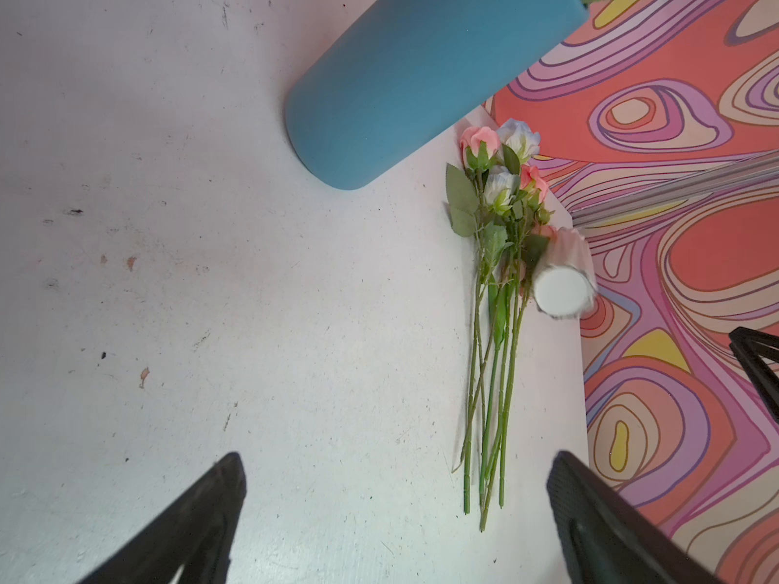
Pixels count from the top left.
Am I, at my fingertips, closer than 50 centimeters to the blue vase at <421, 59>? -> Yes.
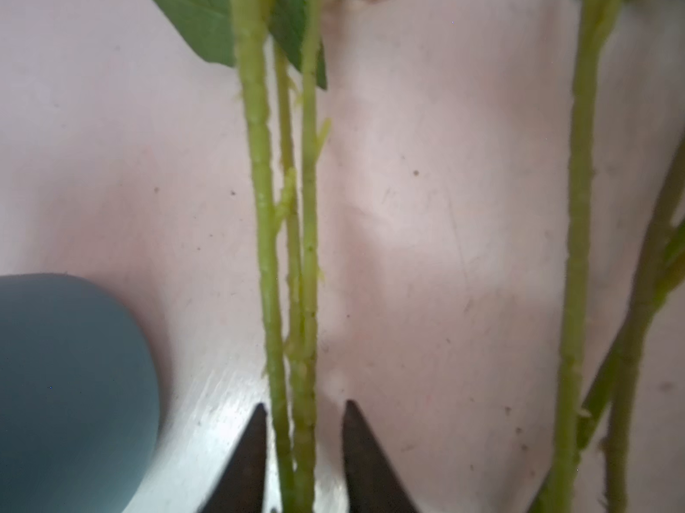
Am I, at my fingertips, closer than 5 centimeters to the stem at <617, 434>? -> No.
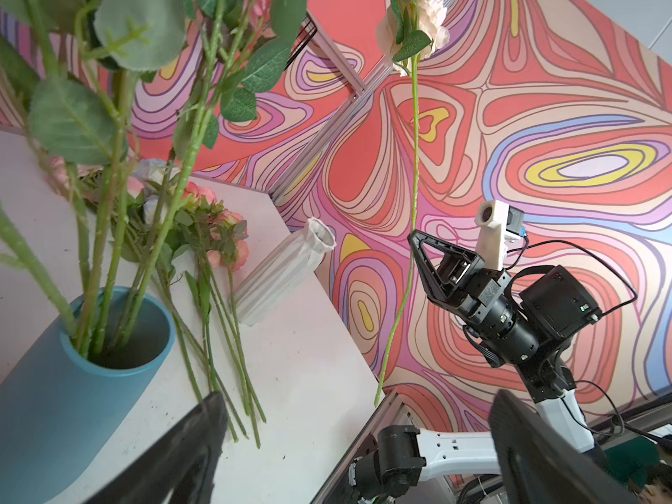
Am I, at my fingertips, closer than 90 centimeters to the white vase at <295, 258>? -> Yes.
